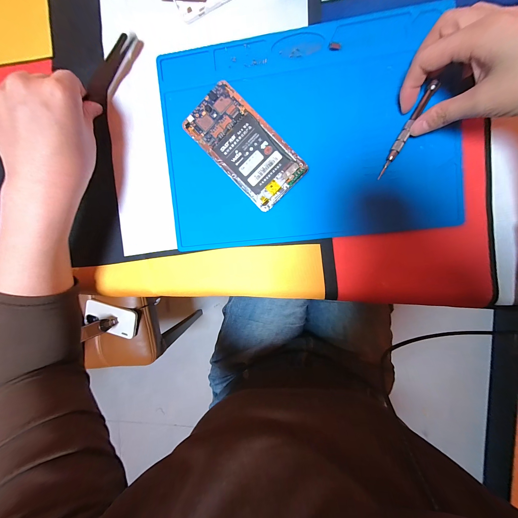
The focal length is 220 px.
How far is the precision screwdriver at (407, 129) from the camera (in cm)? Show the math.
Opposite edges: (438, 78), (377, 179)
Real size across the view ≈ 12.4 cm
Size in the image = √((438 - 377)² + (179 - 78)²) = 118 px
Depth = focal length × real size / size in the image = 220 × 12.4 / 118 = 23.1 cm
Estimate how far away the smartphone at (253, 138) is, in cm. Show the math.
Opposite edges: (201, 101), (287, 192)
Real size across the view ≈ 14.4 cm
Size in the image = √((287 - 201)² + (192 - 101)²) = 125 px
Depth = focal length × real size / size in the image = 220 × 14.4 / 125 = 25.3 cm
